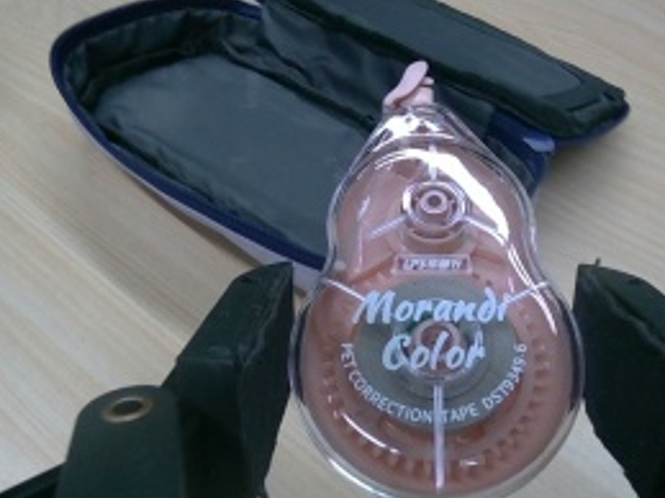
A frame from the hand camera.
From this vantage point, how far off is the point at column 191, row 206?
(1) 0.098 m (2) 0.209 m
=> (2)
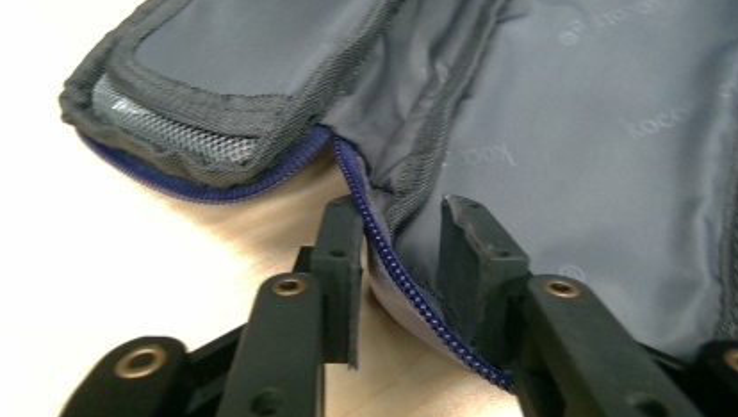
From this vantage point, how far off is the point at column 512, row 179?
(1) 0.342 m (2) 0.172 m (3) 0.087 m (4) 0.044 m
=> (2)
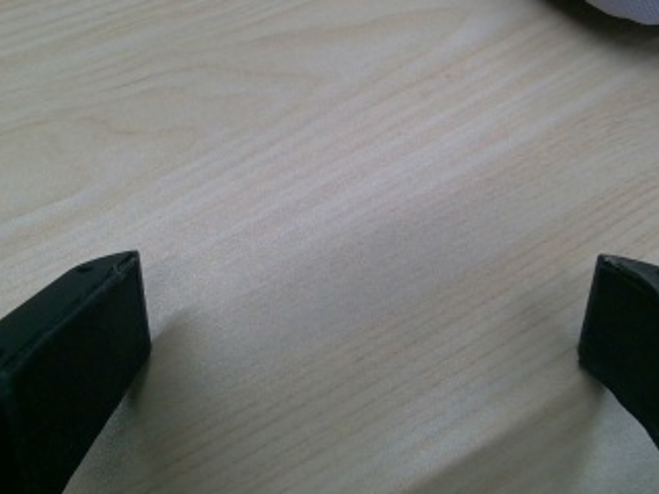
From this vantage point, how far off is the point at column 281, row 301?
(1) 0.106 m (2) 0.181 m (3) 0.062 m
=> (1)
